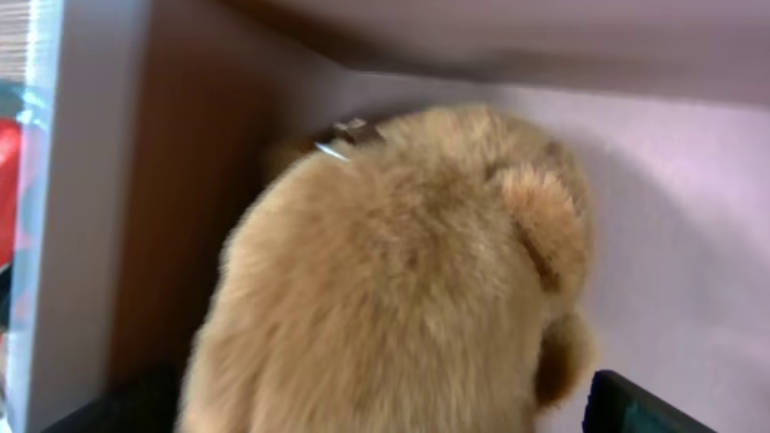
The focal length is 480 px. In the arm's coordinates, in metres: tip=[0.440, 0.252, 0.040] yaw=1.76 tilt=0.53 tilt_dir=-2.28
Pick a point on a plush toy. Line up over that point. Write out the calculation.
Plush toy: at (394, 338)
Where the gripper would land: (391, 388)
Offset right in the image ≈ 0.008 m
Offset up in the image ≈ 0.017 m
Image right, in the arm's axes = (cos(yaw), sin(yaw)) = (cos(1.76), sin(1.76)) = (-0.188, 0.982)
Image up, in the arm's axes = (-sin(yaw), cos(yaw)) = (-0.982, -0.188)
Move = offset right × image right + offset up × image up = 0.008 × (-0.188, 0.982) + 0.017 × (-0.982, -0.188) = (-0.018, 0.005) m
New position = tip + move = (0.440, 0.252) + (-0.018, 0.005) = (0.422, 0.257) m
Distance to move = √((-0.018)² + 0.005²) = 0.019 m
Lined up before moving (within 0.02 m)? 0.019 < 0.02, so yes
